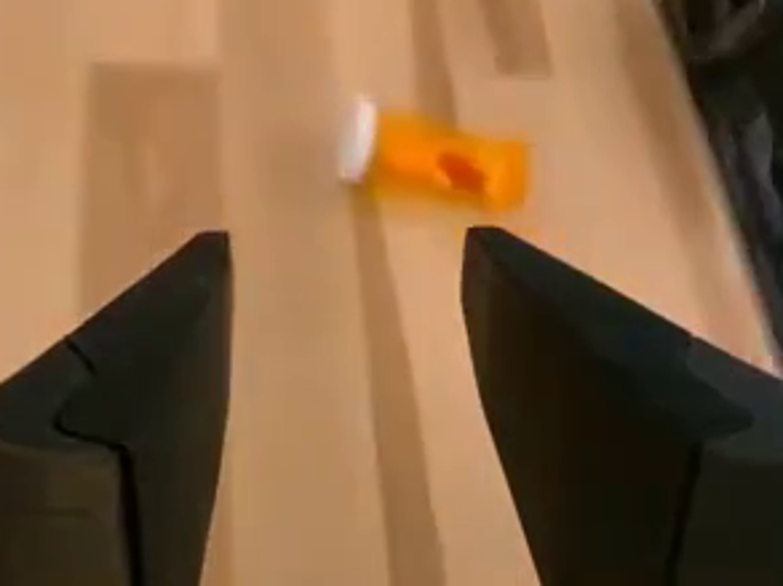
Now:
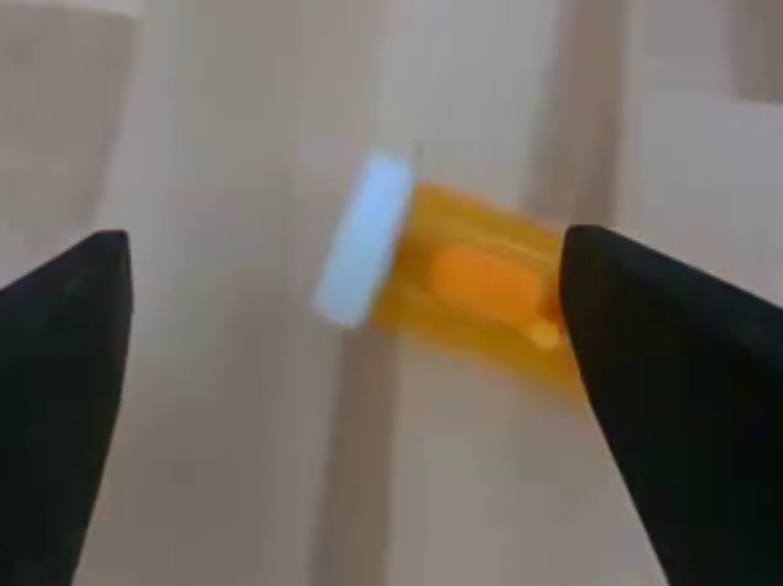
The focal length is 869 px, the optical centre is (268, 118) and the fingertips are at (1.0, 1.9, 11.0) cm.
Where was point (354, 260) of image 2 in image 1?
[354, 149]
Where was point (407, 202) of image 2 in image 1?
[375, 120]
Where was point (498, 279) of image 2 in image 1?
[418, 152]
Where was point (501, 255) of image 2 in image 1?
[417, 139]
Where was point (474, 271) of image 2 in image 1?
[406, 150]
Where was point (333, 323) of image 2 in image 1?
[347, 181]
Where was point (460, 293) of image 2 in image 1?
[402, 160]
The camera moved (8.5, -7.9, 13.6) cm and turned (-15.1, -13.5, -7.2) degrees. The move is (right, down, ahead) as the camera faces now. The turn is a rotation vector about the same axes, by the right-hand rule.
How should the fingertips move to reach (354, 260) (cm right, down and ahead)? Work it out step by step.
Same point in image 1: (354, 149)
Lens distortion: small
Corrected for the turn = (354, 149) rotated by (15.1, 13.5, 7.2) degrees = (586, -63)
Parallax in y = -63 - 260 = -323 px
Pixels from centre = -63 - 118 = -181 px
Depth = (focal length * move down - pixels from centre * move ahead) / parallax = (869 * (-7.9) - (-181) * 13.6) / (-323) = (-6865.1 - (-2461.6)) / (-323) = -4403.5 / (-323) = 13.6 cm
Right of the camera = (x - centre x) * depth / focal length = (354 - 268) * 13.6 / 869 = 1.3 cm
Down from the camera = (y - centre y) * depth / focal length = (260 - 118) * 13.6 / 869 = 2.2 cm
From the fingertips = (right, down, depth) - fingertips = (1.3, 2.2, 13.6) - (1.0, 1.9, 11.0) = (0.3, 0.3, 2.6) cm
Between the fingers? no
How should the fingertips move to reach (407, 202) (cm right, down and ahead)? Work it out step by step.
Same point in image 1: (375, 120)
Lens distortion: small
Corrected for the turn = (375, 120) rotated by (15.1, 13.5, 7.2) degrees = (616, -93)
Parallax in y = -93 - 202 = -295 px
Pixels from centre = -93 - 118 = -211 px
Depth = (focal length * move down - pixels from centre * move ahead) / parallax = (869 * (-7.9) - (-211) * 13.6) / (-295) = (-6865.1 - (-2869.6)) / (-295) = -3995.5 / (-295) = 13.5 cm
Right of the camera = (x - centre x) * depth / focal length = (407 - 268) * 13.5 / 869 = 2.2 cm
Down from the camera = (y - centre y) * depth / focal length = (202 - 118) * 13.5 / 869 = 1.3 cm
From the fingertips = (right, down, depth) - fingertips = (2.2, 1.3, 13.5) - (1.0, 1.9, 11.0) = (1.2, -0.6, 2.5) cm
Between the fingers? no
